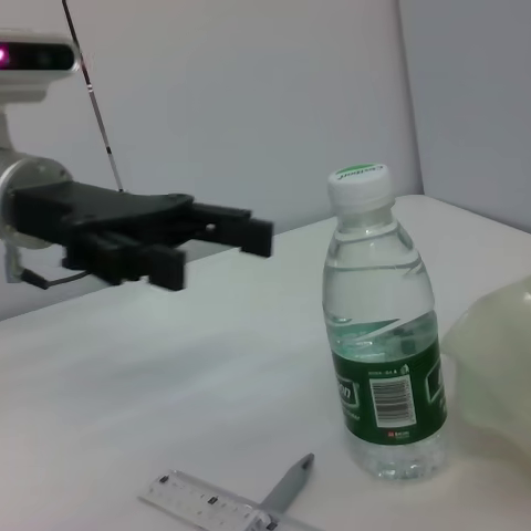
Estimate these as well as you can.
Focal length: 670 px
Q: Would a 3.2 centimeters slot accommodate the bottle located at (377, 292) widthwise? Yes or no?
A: No.
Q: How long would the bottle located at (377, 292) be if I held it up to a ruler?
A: Approx. 177 millimeters.
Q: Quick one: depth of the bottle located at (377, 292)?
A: Approx. 345 millimeters.
